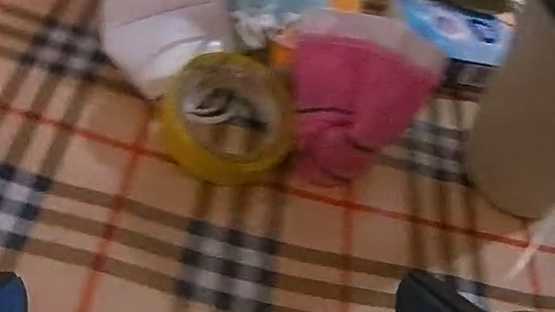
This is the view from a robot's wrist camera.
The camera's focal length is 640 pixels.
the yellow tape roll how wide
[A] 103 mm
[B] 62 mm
B
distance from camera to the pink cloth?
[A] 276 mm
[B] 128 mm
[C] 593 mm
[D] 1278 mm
A
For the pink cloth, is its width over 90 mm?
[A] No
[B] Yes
A
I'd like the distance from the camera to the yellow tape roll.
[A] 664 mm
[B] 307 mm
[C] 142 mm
B
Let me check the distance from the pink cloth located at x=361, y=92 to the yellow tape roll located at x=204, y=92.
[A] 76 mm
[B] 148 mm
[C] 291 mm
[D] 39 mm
A
